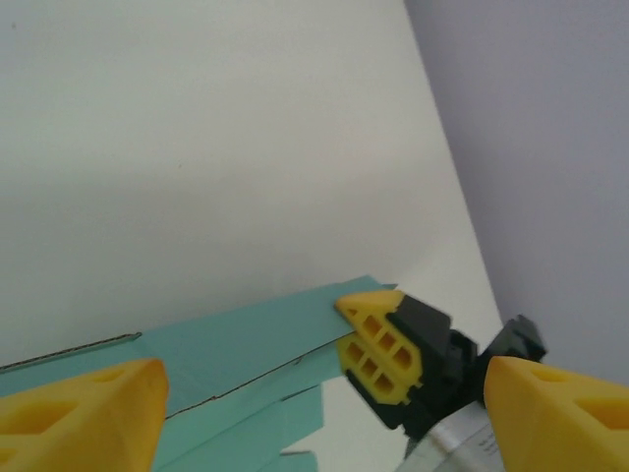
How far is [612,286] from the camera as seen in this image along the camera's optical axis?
591 mm

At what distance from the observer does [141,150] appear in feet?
0.813

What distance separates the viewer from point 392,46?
0.555 m

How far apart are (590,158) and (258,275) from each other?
1.762ft

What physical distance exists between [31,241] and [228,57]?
0.680ft

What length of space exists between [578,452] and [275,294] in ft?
0.863

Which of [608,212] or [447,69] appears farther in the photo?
[447,69]

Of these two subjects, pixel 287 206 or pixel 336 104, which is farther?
pixel 336 104

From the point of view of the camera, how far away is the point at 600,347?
63.0cm

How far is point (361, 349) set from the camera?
20.9cm

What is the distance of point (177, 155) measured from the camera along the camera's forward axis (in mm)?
267

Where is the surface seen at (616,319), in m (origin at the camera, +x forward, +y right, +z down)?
(0.601, 0.482, 0.131)

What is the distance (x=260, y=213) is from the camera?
317 millimetres

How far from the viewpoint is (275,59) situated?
14.18 inches

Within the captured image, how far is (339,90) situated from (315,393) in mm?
316

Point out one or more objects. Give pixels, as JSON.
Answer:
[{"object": "teal sheet", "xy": [216, 354]}]

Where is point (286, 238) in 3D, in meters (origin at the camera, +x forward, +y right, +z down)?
(0.334, -0.022, 0.002)

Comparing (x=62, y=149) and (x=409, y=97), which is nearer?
(x=62, y=149)
